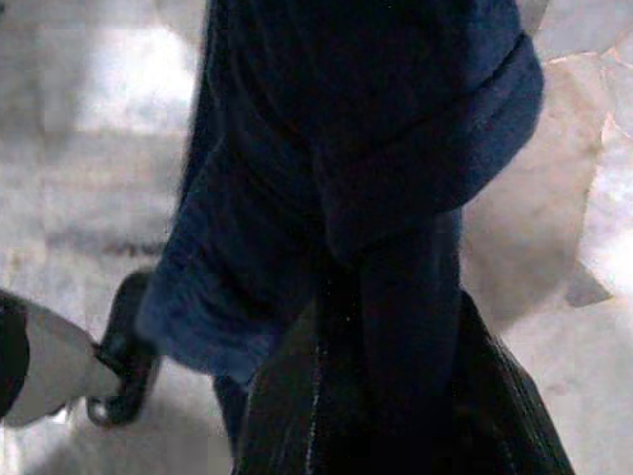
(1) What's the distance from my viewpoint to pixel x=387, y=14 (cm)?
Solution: 6.2 cm.
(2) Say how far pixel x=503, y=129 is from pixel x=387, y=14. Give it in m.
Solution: 0.020 m.
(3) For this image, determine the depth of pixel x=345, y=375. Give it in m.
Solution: 0.064 m.
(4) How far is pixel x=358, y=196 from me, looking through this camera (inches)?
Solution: 2.6 in.
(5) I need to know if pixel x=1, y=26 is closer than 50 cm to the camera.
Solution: No.
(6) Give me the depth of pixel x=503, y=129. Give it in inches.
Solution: 2.6 in.
